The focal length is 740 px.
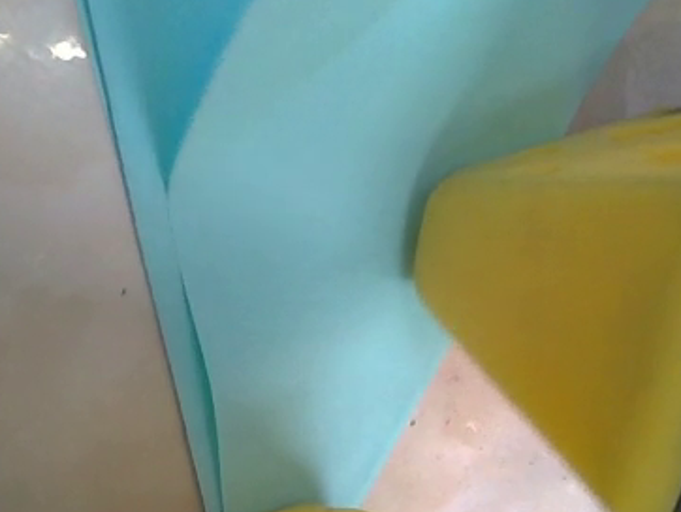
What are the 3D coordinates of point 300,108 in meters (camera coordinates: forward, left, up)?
(0.080, 0.004, 0.016)

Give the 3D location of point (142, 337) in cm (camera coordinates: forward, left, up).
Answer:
(7.4, 2.0, -0.8)

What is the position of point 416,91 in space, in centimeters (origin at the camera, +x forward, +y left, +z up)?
(8.9, -0.9, 2.0)

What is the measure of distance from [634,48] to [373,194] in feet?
0.172

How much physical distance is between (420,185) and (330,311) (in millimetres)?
20

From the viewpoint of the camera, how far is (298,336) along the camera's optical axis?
0.086m

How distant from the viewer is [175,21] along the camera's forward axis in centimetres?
6.9

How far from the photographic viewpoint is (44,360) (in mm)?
68

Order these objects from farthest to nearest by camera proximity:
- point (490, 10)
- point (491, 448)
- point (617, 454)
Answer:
point (491, 448) > point (490, 10) > point (617, 454)

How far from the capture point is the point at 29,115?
0.207 ft

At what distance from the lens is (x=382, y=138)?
0.088 m

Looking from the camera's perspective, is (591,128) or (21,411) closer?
(21,411)

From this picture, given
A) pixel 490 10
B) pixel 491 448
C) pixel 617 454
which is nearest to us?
pixel 617 454

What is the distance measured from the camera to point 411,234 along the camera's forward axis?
3.70 inches

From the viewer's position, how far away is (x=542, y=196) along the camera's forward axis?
2.90 inches

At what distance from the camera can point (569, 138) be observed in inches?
4.11

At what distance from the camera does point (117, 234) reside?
7.0 centimetres

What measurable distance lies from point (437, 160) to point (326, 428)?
3.6cm

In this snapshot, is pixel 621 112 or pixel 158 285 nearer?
pixel 158 285

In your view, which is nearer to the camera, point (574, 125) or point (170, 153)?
point (170, 153)

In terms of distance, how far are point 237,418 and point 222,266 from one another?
18mm

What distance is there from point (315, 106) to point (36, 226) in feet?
0.105
